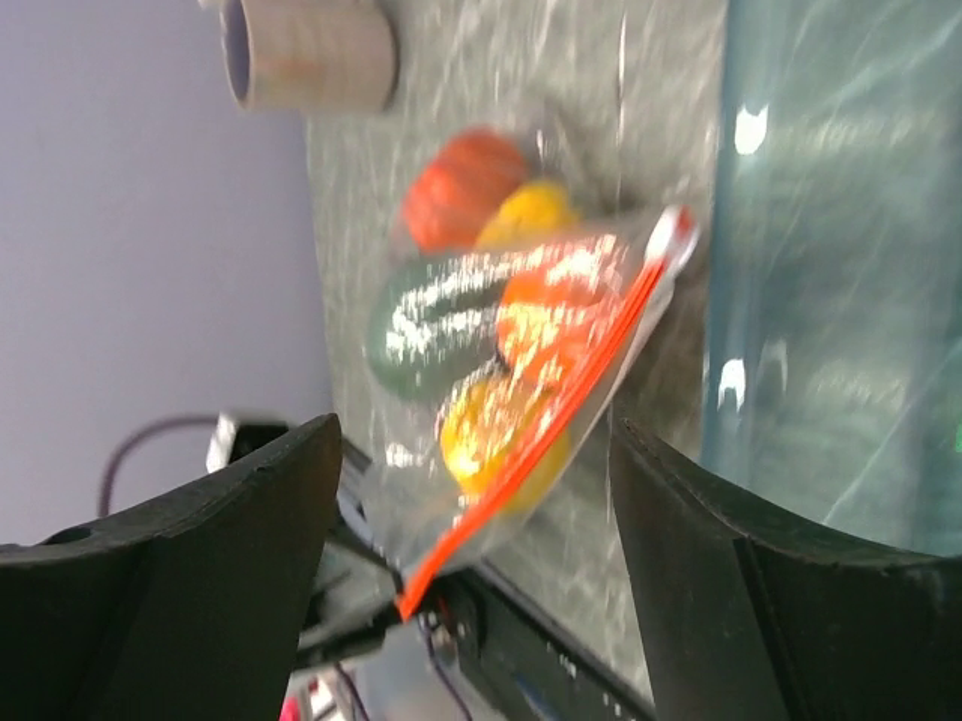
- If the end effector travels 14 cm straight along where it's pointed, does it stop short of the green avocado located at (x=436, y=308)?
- No.
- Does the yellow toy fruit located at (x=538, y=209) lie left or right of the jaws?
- Right!
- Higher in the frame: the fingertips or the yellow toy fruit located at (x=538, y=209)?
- In the frame, the yellow toy fruit located at (x=538, y=209) appears higher than the fingertips.
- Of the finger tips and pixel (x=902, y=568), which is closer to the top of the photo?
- The finger tips are nearer the top of the photo than pixel (x=902, y=568).
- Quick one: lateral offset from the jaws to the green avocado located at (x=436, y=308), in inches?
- 0.8 in to the left, approximately.
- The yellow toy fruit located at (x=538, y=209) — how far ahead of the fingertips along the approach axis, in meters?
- 0.159 m more.
